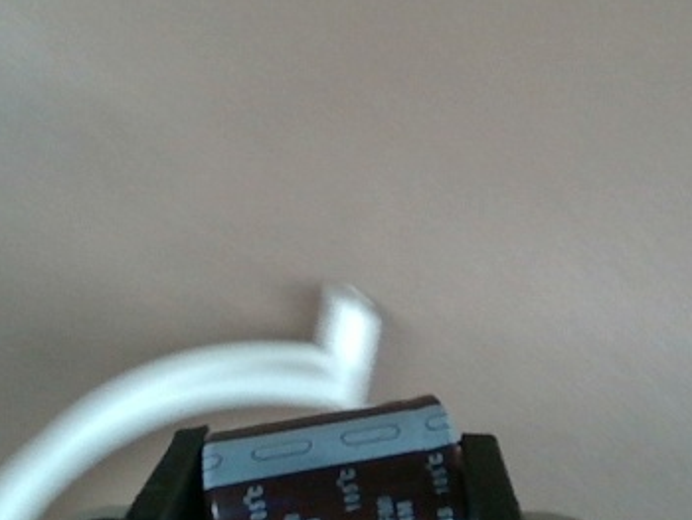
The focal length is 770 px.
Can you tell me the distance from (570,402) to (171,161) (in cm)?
13.3

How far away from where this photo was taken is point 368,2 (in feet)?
0.71

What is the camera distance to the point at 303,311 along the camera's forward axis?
0.22 metres

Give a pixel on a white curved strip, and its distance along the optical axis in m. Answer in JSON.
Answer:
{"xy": [141, 412], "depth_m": 0.190}

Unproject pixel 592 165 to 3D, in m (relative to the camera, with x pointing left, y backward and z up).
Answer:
(-0.073, -0.223, 0.028)

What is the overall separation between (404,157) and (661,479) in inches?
4.81

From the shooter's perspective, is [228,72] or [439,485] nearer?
[439,485]

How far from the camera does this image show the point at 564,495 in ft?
0.73

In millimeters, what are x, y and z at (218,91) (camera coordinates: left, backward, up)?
(35, -212, 47)

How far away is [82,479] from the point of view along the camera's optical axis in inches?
8.25

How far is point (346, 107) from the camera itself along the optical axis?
8.49 inches

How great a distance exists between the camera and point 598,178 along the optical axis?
22.3cm

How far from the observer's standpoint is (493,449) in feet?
0.50

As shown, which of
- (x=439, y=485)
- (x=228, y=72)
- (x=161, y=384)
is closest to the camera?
(x=439, y=485)

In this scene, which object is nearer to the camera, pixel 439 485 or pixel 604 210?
pixel 439 485

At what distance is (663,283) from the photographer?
8.87 inches

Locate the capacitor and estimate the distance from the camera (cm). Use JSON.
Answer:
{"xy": [331, 495], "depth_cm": 14.2}

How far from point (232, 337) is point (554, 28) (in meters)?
0.13

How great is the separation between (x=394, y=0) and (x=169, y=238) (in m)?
0.09
